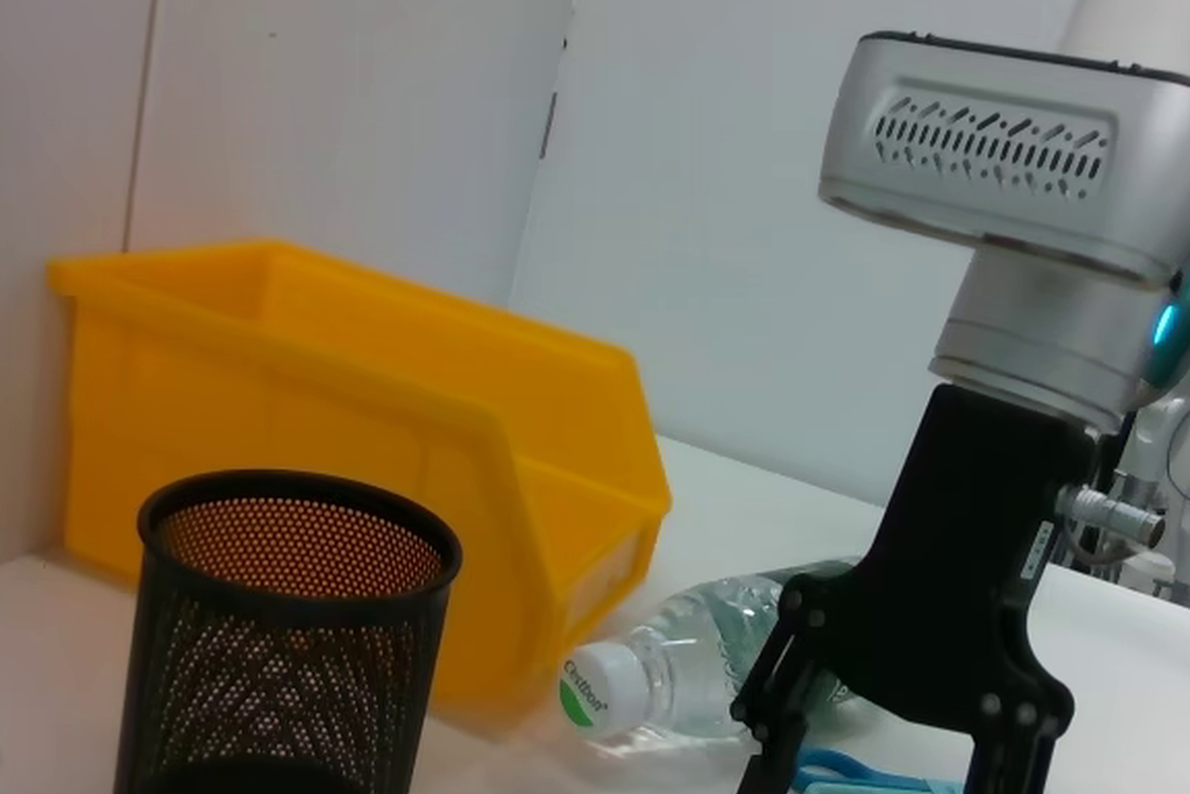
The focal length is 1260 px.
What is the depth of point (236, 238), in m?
0.568
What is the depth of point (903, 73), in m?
0.312
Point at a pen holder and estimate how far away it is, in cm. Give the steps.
Position in the image: (302, 761)
Edge pixels: (126, 698), (420, 726)
Apparent span = sqrt((420 - 126)^2 + (726 - 698)^2) = 295 px
Physical span ≈ 7.5 cm
Distance = focal length * physical span / apparent span = 1260 * 7.5 / 295 = 32.0 cm
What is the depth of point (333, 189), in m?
0.630
